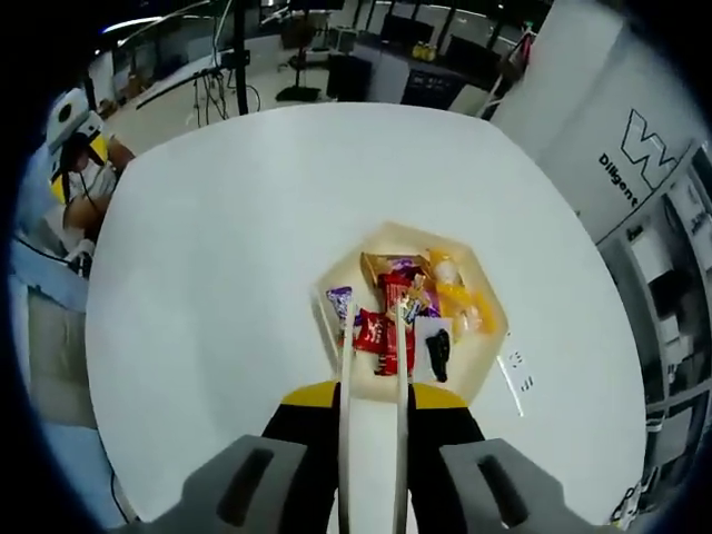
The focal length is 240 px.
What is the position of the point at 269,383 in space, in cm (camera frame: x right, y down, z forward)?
(-9.8, 10.2, 19.7)

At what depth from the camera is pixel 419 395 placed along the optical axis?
0.298ft

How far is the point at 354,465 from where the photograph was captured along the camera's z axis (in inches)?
6.90

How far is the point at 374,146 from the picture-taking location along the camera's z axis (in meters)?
0.400

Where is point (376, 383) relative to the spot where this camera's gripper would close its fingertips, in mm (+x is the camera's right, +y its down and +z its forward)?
(-5, 47, 86)

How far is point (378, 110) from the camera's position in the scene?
0.492 meters

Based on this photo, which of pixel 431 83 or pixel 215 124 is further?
pixel 431 83

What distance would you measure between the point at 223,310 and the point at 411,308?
7.79 inches

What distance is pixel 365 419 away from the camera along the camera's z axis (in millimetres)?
200

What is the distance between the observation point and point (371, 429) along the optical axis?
196 millimetres

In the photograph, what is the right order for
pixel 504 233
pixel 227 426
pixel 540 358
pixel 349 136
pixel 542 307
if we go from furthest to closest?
pixel 349 136
pixel 504 233
pixel 542 307
pixel 540 358
pixel 227 426

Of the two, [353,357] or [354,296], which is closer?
[353,357]

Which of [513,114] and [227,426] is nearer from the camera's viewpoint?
[227,426]

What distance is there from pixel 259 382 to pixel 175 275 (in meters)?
0.173

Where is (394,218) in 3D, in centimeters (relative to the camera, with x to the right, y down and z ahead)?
(3.3, -8.4, 32.0)

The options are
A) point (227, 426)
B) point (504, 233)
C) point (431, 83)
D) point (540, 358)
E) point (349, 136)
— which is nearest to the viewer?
point (227, 426)

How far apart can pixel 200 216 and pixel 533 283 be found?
20.80 inches

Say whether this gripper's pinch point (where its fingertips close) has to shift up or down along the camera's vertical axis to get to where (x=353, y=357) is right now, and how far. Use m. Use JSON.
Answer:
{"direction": "down", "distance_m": 0.022}

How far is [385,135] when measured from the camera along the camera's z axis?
0.429 meters

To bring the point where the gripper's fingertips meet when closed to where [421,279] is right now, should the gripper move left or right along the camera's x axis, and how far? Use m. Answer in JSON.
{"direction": "right", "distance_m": 0.043}

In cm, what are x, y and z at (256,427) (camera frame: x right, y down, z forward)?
(-11.0, 14.4, 17.3)

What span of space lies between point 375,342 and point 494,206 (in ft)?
1.163

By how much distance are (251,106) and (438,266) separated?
9.065 ft

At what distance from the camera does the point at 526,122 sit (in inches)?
58.21

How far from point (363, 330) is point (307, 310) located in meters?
0.063

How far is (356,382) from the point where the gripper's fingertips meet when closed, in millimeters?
97

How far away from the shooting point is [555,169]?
147.7 centimetres
